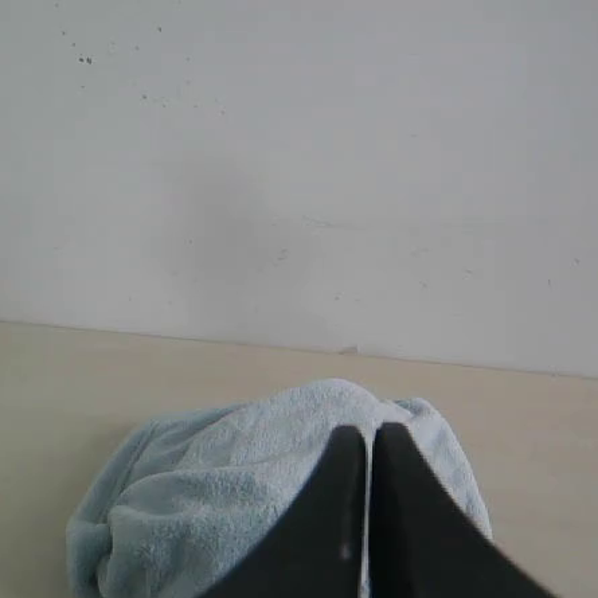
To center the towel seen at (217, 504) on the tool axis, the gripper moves 7.5 centimeters left and 13.9 centimeters down.
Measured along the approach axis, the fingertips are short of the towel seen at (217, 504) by 17.3 centimeters.
